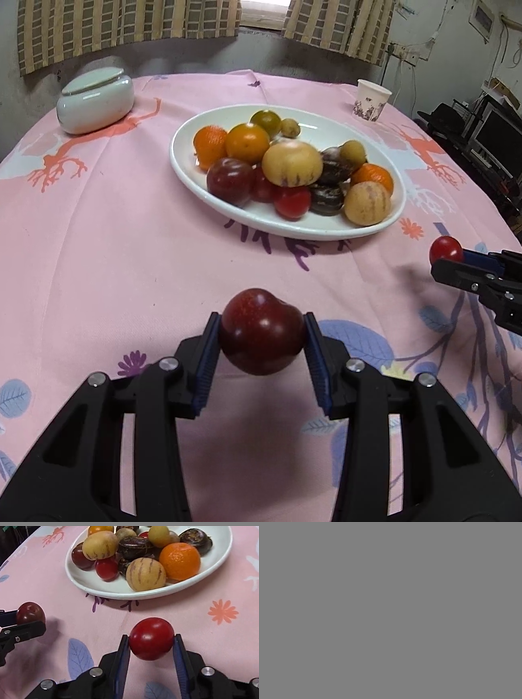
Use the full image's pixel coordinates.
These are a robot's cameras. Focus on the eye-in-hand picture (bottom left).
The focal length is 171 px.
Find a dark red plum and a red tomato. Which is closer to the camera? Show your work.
Dark red plum: pixel (30, 613), depth ≈ 15.4 cm
Red tomato: pixel (152, 637), depth ≈ 10.8 cm
Comparison: 10.8 < 15.4
Closer to the camera: red tomato
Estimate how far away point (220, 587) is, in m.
0.20
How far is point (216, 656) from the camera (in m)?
0.15
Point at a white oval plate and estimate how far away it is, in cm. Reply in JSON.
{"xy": [221, 526], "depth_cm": 23.3}
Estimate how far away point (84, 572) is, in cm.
23.8
